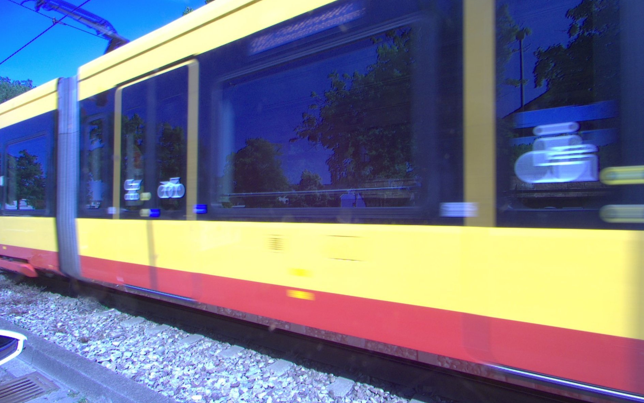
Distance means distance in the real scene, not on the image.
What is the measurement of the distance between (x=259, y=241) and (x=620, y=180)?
2.34 metres

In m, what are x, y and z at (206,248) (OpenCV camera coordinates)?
(-1.11, 0.44, 3.21)

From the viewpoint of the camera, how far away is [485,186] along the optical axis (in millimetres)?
1880

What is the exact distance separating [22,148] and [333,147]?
20.4 feet

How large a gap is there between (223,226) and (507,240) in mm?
2285

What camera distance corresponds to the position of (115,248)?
4.11m

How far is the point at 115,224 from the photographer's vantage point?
4105mm

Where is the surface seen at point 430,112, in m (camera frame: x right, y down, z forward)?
(0.68, -0.53, 2.09)

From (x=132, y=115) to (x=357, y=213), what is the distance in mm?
3171

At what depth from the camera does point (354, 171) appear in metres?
2.33

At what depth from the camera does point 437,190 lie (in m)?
2.04

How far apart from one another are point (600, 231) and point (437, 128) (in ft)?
3.15

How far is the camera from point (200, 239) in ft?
10.7

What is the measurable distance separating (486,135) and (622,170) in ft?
2.07

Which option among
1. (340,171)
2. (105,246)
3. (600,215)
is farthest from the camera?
(105,246)

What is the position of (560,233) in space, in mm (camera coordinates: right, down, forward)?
(1230, 159, 1719)

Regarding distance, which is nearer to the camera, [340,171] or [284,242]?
[340,171]

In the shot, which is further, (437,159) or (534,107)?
(534,107)

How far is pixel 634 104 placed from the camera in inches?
61.5

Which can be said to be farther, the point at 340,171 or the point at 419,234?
the point at 340,171

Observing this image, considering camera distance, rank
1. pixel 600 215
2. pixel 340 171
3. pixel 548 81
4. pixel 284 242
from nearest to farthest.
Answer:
pixel 600 215 → pixel 548 81 → pixel 340 171 → pixel 284 242

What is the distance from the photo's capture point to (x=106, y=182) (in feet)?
14.1

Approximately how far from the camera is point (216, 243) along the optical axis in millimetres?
3142
